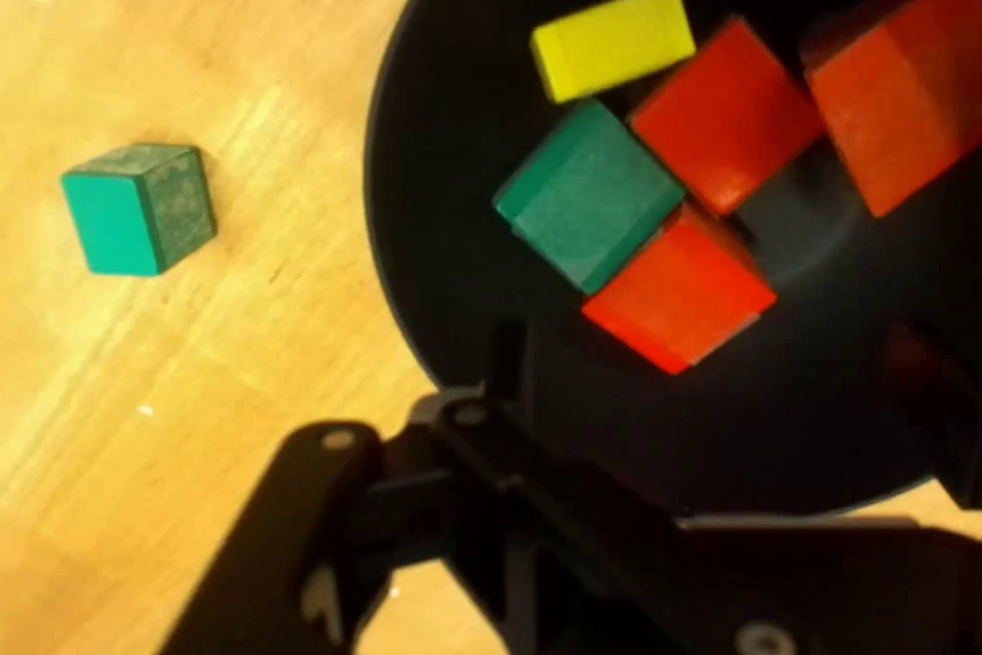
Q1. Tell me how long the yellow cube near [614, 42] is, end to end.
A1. 34 mm

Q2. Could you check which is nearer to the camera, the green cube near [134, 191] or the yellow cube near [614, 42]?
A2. the yellow cube

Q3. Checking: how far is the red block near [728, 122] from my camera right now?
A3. 187 mm

